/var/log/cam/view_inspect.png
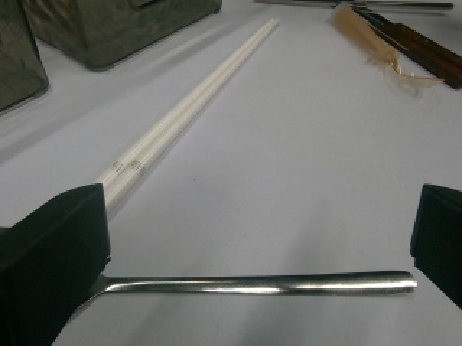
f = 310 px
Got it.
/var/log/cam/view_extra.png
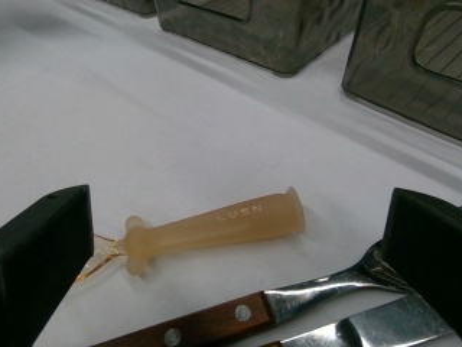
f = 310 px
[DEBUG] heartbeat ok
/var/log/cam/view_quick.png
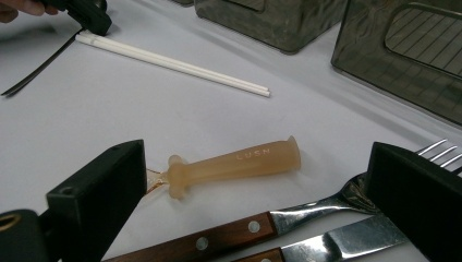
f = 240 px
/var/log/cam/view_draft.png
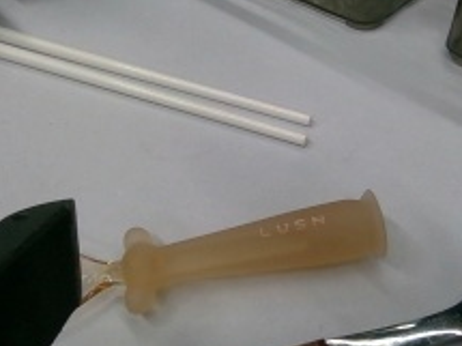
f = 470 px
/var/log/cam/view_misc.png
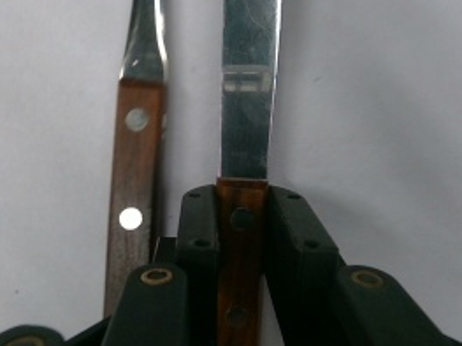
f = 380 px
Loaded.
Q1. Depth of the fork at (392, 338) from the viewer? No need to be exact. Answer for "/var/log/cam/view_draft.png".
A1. ~5 inches

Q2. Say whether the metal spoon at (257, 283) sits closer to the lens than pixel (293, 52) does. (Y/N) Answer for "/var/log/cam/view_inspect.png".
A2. Y

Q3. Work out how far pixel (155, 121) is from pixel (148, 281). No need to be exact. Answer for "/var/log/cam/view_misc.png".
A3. ~2 inches

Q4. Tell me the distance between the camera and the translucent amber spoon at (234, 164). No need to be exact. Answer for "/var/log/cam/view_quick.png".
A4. ~5 inches

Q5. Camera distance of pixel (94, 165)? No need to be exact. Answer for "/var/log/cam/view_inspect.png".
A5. ~6 inches

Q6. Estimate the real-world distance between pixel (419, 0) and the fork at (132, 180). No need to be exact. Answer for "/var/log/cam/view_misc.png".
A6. ~4 inches

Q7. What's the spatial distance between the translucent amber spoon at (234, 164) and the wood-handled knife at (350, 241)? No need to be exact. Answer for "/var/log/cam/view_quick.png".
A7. ~3 inches

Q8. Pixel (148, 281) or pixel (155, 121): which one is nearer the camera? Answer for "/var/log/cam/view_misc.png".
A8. pixel (148, 281)

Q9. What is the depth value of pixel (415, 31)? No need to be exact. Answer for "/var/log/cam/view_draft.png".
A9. ~8 inches

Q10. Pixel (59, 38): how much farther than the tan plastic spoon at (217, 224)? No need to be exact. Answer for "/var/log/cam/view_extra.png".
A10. ~6 inches

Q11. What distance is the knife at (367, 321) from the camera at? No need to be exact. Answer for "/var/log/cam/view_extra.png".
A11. ~5 inches

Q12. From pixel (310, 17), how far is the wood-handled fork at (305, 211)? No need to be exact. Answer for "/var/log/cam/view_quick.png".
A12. ~7 inches

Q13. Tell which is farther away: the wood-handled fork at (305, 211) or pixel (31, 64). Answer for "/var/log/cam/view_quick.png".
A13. pixel (31, 64)

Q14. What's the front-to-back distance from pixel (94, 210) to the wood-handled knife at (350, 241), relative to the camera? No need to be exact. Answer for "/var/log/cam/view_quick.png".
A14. ~2 inches

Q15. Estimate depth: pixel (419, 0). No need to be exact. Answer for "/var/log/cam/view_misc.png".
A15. ~4 inches

